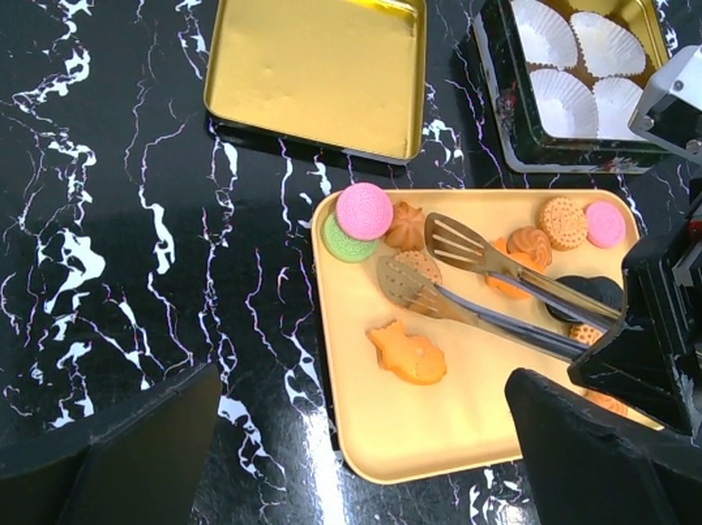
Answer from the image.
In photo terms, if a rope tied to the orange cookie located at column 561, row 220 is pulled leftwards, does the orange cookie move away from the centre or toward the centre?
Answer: toward the centre
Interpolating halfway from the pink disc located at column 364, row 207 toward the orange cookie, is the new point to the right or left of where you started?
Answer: right
